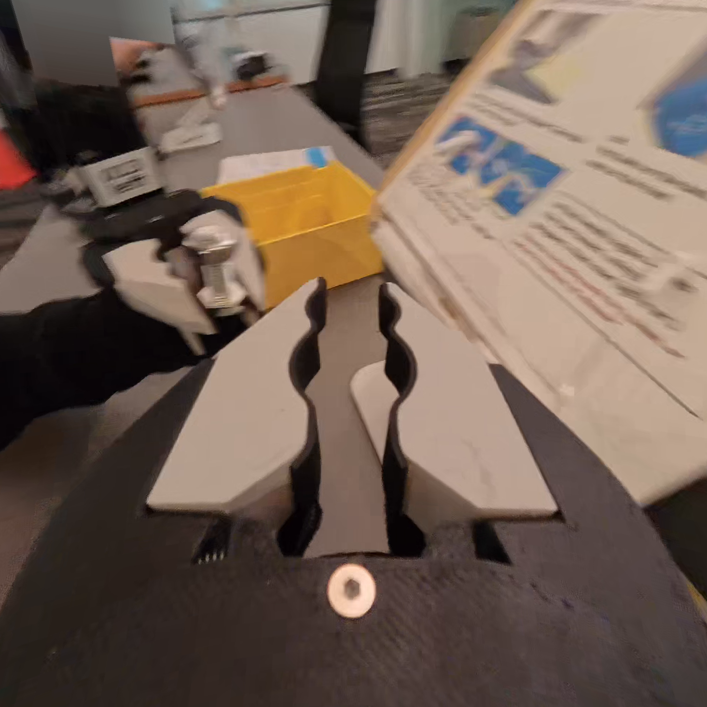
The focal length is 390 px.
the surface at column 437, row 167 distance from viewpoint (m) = 0.302
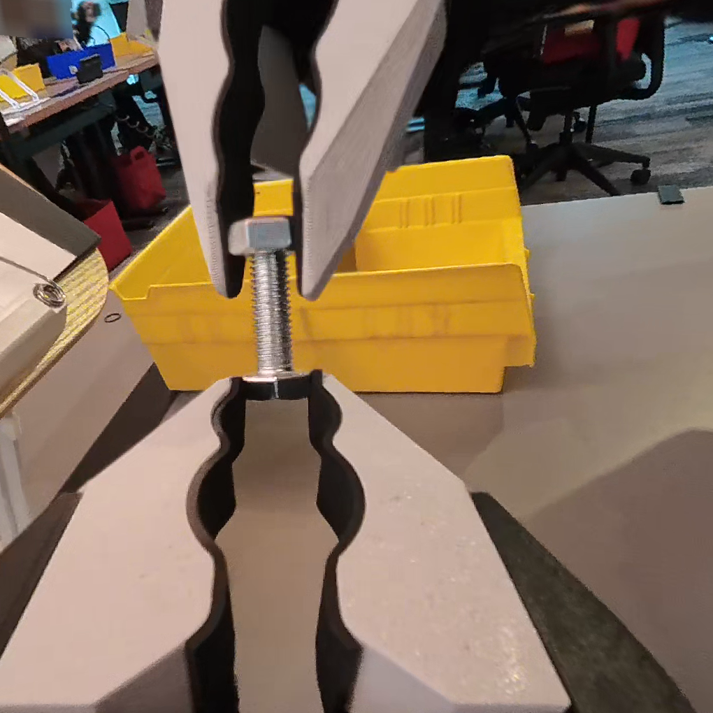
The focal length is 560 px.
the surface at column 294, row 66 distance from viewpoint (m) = 0.183
